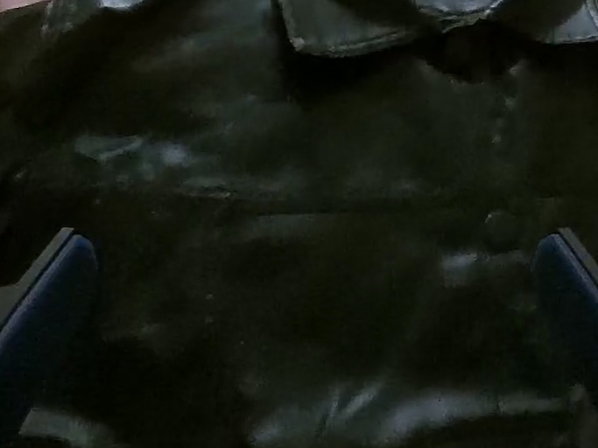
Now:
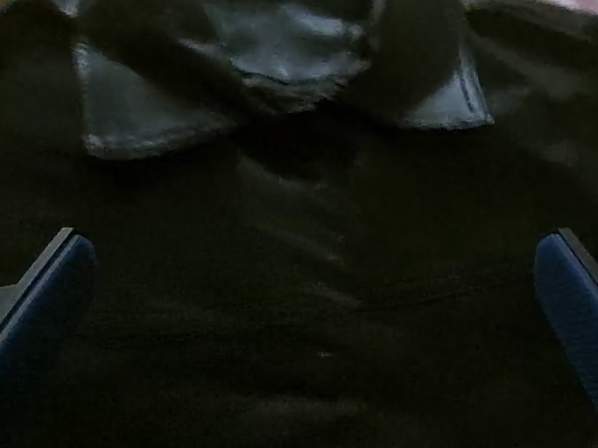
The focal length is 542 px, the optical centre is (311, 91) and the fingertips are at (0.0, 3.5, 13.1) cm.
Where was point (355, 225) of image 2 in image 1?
[511, 117]
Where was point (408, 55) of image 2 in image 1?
out of view
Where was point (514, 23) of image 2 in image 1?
out of view
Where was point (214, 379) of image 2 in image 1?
[404, 236]
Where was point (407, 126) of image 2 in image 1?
[548, 42]
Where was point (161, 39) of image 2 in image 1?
out of view
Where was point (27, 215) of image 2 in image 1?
[234, 106]
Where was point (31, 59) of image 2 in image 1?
out of view
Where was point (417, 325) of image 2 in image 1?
[569, 198]
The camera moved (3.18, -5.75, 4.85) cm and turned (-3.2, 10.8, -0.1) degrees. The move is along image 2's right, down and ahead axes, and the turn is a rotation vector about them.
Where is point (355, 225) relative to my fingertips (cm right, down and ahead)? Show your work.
Same point in image 1: (511, 117)
Lens distortion: small
Without the rotation = (511, 117) rotated by (3.2, -10.8, 0.1) degrees = (401, 86)
Shift in y = 86 - 225 = -139 px
Pixels from centre = 86 - 91 = -5 px
Depth = (focal length * move down - pixels from centre * move ahead) / shift = (542 * (-5.75) - (-5) * 4.85) / (-139) = (-3116.5 - (-24.25)) / (-139) = -3092.25 / (-139) = 22.2 cm
Right of the camera ≈ 1.8 cm
Down from the camera ≈ 5.7 cm
Offset = (right, down, depth) - fingertips = (1.8, 5.7, 22.2) - (0.0, 3.5, 13.1) = (1.8, 2.2, 9.1) cm
Would the fingertips close on that exact spot? no
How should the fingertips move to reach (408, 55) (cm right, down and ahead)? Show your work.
Same point in image 1: out of view, so can't triangulate
Depth ≈ 25.4 cm
Right of the camera = (x - centre x) * depth / focal length = (408 - 311) * 25.4 / 542 = 4.5 cm
Down from the camera = (y - centre y) * depth / focal length = (55 - 91) * 25.4 / 542 = -1.7 cm
Offset = (right, down, depth) - fingertips = (4.5, -1.7, 25.4) - (0.0, 3.5, 13.1) = (4.5, -5.2, 12.3) cm
Would the fingertips close on that exact spot? no
